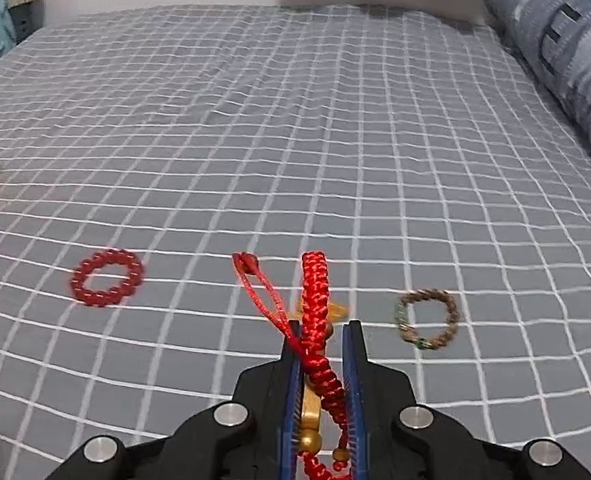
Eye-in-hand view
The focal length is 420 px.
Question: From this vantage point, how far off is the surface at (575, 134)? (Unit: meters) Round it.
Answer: about 0.65 meters

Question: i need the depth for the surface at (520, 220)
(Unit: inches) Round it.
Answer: about 17 inches

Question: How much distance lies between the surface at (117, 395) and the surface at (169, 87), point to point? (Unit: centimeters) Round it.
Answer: about 64 centimeters

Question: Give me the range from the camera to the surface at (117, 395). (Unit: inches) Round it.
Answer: about 11 inches

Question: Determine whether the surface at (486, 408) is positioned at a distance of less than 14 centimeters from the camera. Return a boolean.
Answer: false

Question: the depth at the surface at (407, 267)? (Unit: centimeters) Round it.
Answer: about 38 centimeters

